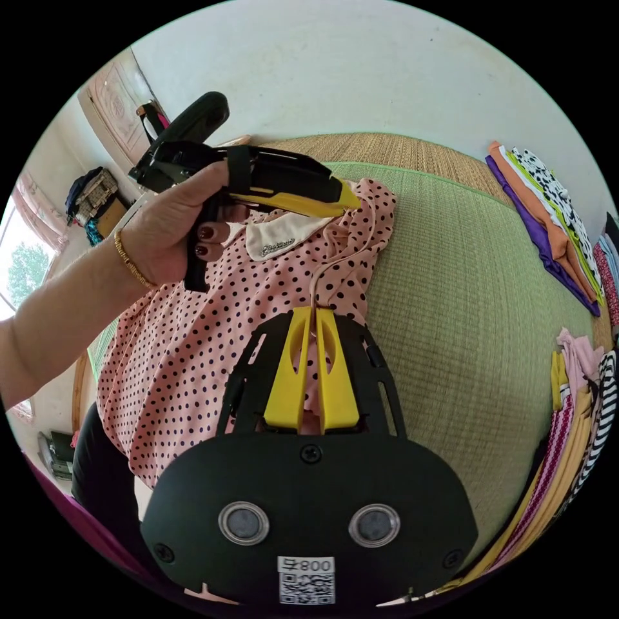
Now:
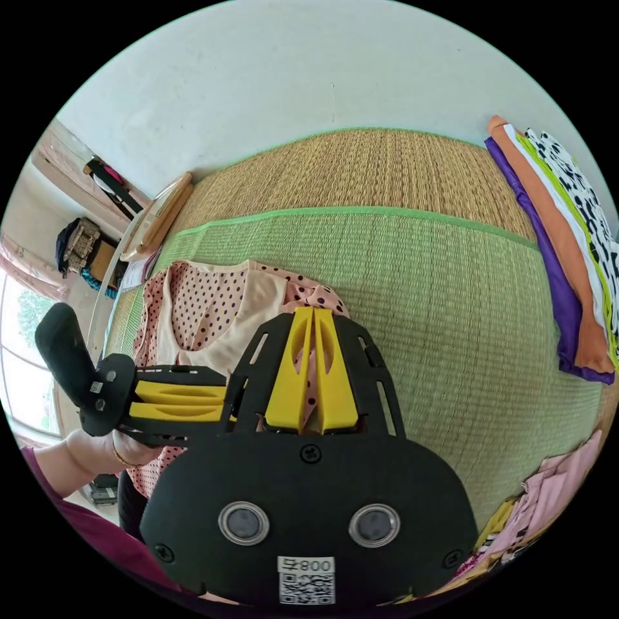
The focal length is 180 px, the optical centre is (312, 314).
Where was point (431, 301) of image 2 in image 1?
[459, 212]
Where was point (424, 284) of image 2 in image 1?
[453, 205]
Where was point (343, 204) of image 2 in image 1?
[398, 167]
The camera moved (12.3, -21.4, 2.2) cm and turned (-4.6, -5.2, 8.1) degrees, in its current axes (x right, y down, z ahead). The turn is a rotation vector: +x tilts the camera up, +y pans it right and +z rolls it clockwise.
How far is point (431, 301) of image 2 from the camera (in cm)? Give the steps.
Same point in image 1: (459, 212)
Lens distortion: too large to triangulate
Depth by eye ≈ 15.9 cm
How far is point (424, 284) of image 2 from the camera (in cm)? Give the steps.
Same point in image 1: (453, 205)
Lens distortion: too large to triangulate
Depth by eye ≈ 16.6 cm
